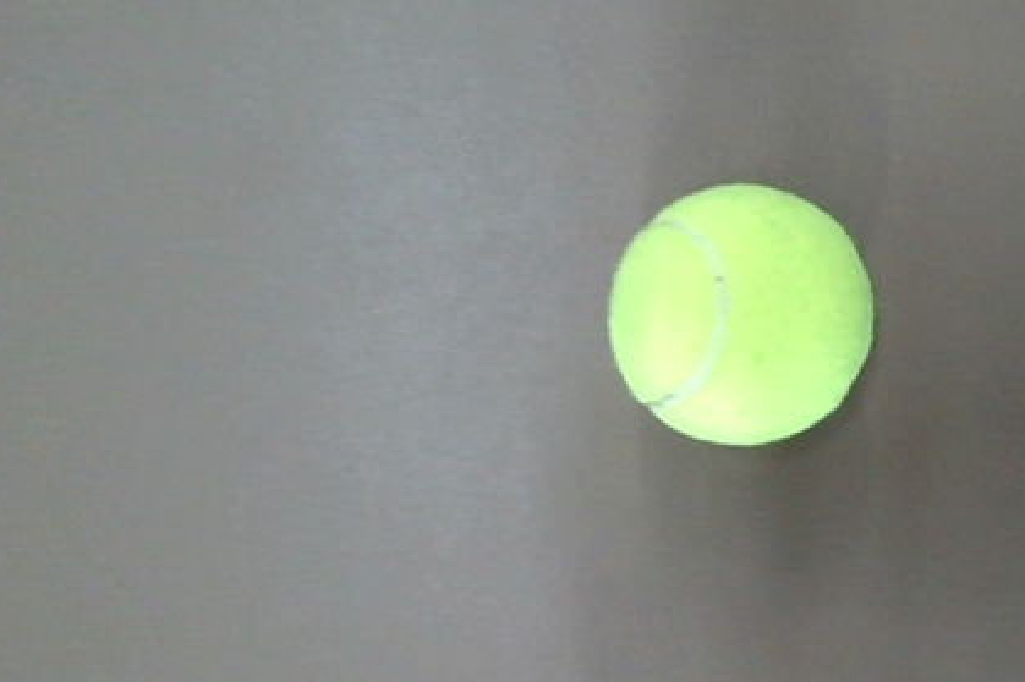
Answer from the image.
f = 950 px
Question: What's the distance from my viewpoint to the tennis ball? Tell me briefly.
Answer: The z-distance from the camera to the tennis ball is 205 millimeters.

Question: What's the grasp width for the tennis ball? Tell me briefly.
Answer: The width across the tennis ball works out to 62 millimeters.

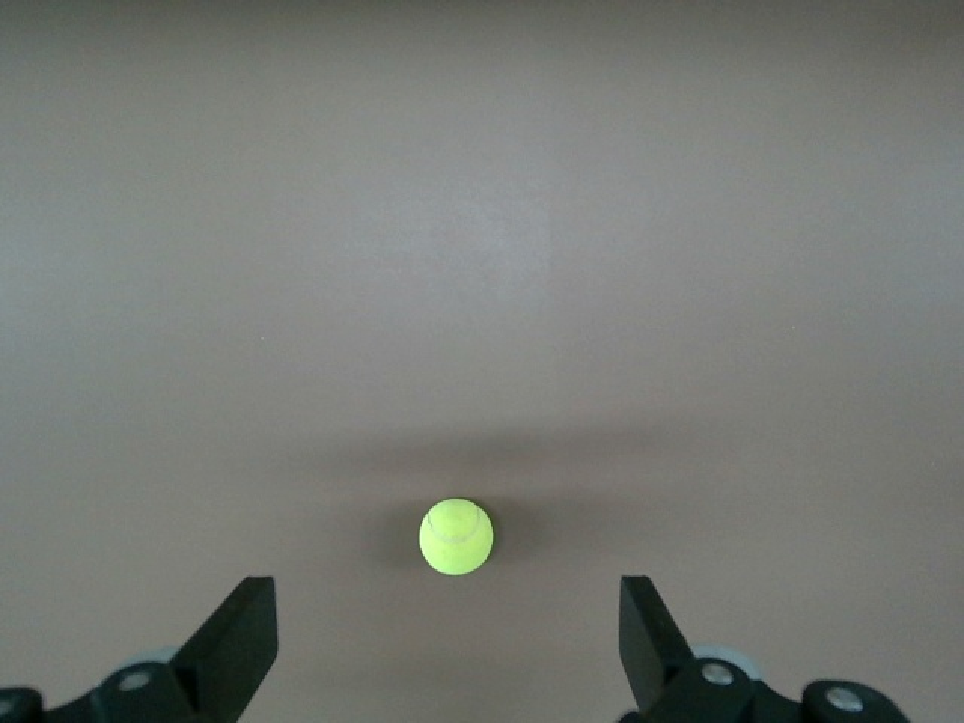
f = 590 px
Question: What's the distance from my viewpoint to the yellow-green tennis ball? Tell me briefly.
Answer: The z-distance from the camera to the yellow-green tennis ball is 497 millimeters.

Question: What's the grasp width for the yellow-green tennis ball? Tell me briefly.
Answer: The width across the yellow-green tennis ball works out to 64 millimeters.

